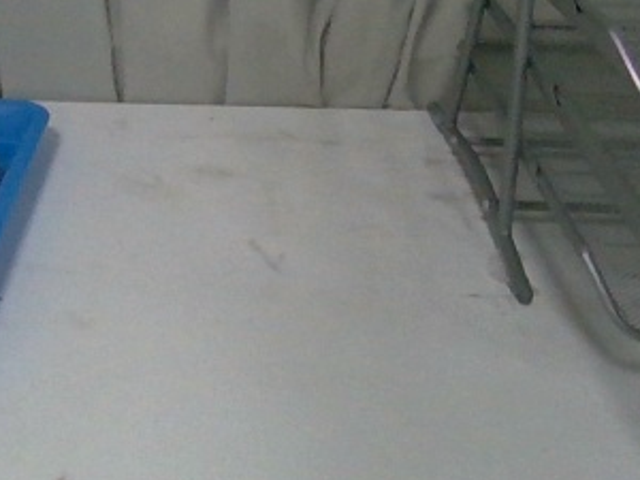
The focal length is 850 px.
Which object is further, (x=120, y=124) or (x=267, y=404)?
(x=120, y=124)

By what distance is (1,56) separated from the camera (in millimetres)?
688

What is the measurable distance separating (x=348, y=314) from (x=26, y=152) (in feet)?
0.884

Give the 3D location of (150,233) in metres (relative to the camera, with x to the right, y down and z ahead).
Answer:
(-0.117, -0.005, 0.581)

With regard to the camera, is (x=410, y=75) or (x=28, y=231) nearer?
(x=28, y=231)

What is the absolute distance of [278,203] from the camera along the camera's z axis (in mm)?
626

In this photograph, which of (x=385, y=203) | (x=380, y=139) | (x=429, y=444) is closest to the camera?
(x=429, y=444)

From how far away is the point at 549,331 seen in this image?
53.3 centimetres

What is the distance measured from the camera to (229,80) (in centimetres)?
72.5

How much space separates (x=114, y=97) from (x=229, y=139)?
118mm

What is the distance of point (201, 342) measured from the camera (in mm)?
496

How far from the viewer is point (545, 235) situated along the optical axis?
61.9 cm

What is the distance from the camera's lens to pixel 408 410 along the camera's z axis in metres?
0.469

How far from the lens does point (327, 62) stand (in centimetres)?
72.5

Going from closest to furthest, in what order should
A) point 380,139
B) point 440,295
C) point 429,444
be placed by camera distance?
point 429,444 < point 440,295 < point 380,139

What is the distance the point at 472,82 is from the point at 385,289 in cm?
25.6

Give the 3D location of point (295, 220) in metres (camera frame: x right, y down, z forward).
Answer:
(-0.018, -0.014, 0.609)

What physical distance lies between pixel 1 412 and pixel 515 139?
0.354m

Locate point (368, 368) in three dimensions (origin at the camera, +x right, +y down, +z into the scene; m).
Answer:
(0.026, 0.071, 0.493)

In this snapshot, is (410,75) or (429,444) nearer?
(429,444)

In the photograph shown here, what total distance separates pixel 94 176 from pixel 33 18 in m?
0.149

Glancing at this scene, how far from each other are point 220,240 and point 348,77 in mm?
229

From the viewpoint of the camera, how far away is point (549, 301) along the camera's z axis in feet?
1.826
